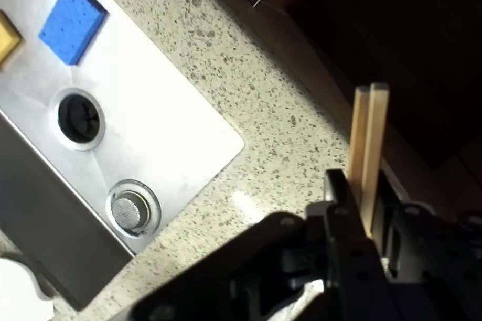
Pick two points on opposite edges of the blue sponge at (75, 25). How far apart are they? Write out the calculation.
True size ~ 7.8 cm
Opposite edges: (51, 12), (93, 36)
Size in pixels = sqrt((93 - 51)**2 + (36 - 12)**2) = 48 px
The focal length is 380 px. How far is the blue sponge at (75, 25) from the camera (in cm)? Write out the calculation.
Distance = focal length * true size / size in pixels = 380 * 7.8 / 48 = 61.8 cm
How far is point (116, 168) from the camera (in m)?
0.687
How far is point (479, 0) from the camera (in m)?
1.075
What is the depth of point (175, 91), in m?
0.624
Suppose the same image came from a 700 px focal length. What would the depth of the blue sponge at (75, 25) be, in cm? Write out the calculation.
Distance = focal length * true size / size in pixels = 700 * 7.8 / 48 = 113.8 cm
